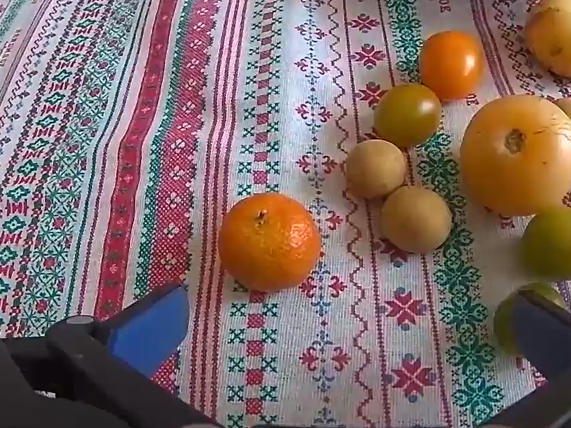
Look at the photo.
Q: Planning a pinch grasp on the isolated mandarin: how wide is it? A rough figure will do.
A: My estimate is 37 mm.
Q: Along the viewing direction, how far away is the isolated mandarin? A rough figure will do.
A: I'd estimate 176 mm.
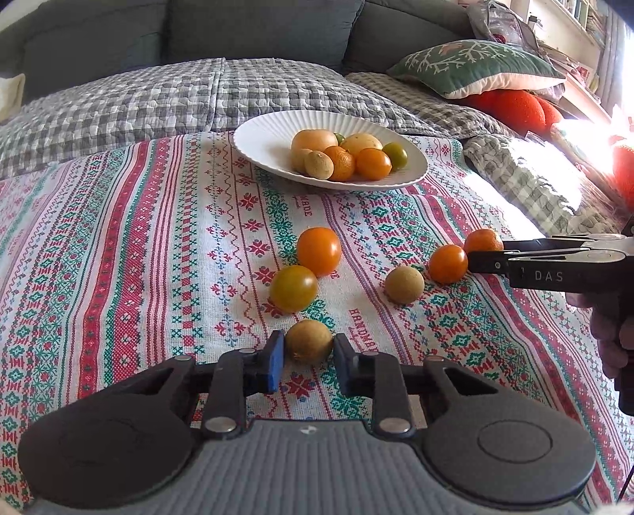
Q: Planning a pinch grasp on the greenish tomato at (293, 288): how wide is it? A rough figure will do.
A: My estimate is 31 mm.
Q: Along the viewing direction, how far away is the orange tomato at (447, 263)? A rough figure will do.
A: I'd estimate 209 mm.
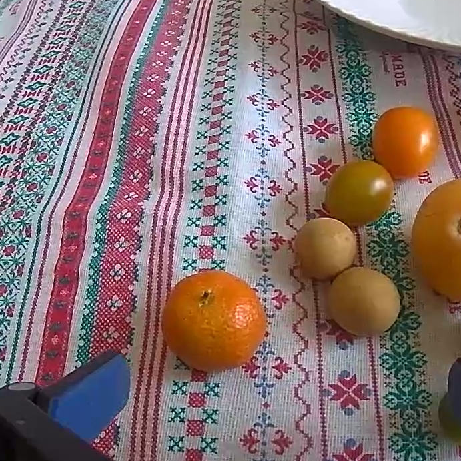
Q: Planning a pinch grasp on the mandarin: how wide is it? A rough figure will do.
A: My estimate is 37 mm.
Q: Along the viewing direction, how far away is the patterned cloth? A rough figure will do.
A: I'd estimate 246 mm.
